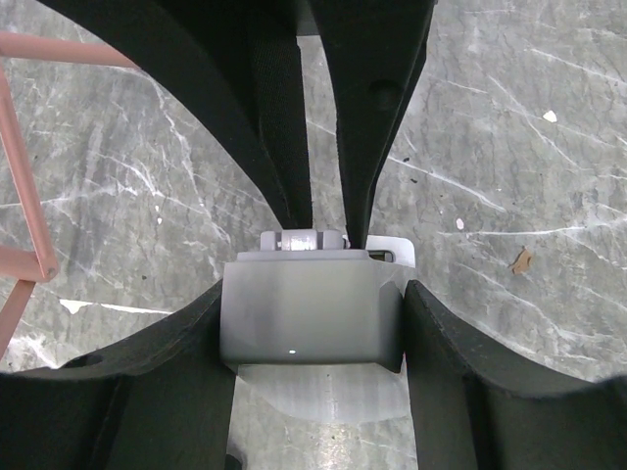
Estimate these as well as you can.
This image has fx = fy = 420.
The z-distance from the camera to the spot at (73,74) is 0.39 m.
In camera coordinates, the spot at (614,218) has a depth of 0.27 m.
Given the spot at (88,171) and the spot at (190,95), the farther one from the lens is the spot at (88,171).
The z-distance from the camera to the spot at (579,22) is 0.31 m.
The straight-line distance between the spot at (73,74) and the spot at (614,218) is 0.45 m.
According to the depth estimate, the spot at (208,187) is 0.34 m from the camera.
